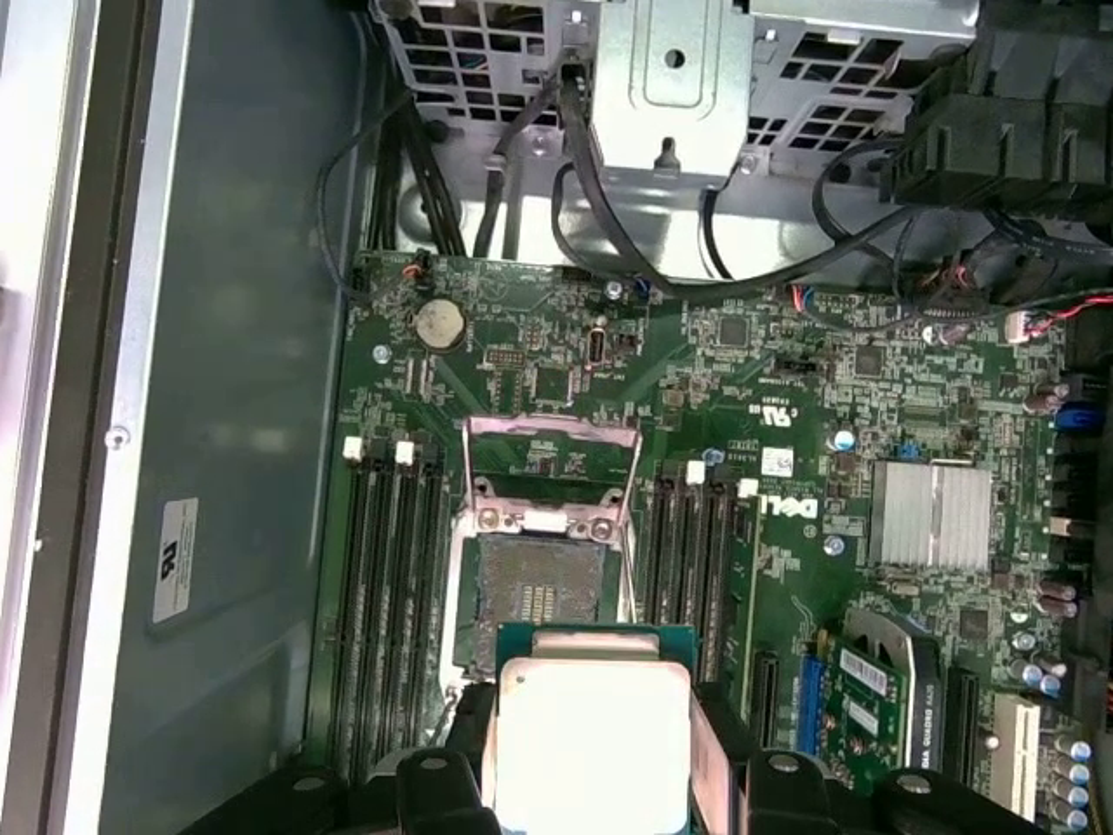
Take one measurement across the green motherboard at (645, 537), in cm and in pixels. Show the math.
Real span: about 29.8 cm
Opposite edges: (327, 511), (1039, 571)
Span in the image = sqrt((1039 - 327)^2 + (571 - 511)^2) = 715 px
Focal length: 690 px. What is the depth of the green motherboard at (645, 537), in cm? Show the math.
Distance from the camera = focal length * real span / span in the image = 690 * 29.8 / 715 = 28.8 cm
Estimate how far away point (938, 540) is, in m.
0.28
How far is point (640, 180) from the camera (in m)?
0.22
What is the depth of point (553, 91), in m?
0.27
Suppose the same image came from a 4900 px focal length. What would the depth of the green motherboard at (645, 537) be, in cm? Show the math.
Distance from the camera = focal length * real span / span in the image = 4900 * 29.8 / 715 = 204.2 cm
